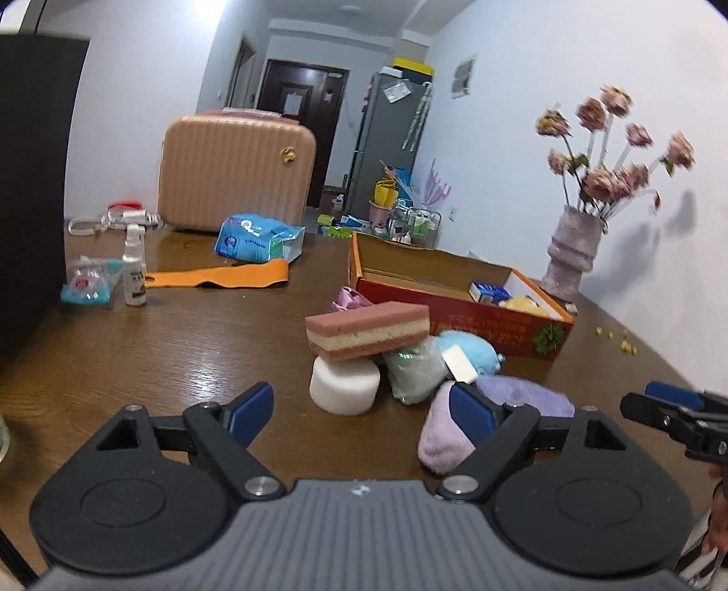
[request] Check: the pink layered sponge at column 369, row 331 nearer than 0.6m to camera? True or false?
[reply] true
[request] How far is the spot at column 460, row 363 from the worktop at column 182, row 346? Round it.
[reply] roughly 0.27m
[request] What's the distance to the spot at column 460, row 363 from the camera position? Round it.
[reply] roughly 0.31m
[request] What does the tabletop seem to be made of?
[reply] Dark brown wood or wood-look laminate
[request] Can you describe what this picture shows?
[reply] A robot gripper's two black jaws reach toward a brown table holding a pile of soft items, a shallow red box, a beige case and a vase of dried flowers, with a door in the background.
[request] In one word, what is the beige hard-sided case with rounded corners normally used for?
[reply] Travel
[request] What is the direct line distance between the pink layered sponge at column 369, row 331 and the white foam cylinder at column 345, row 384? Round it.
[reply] roughly 0.05m
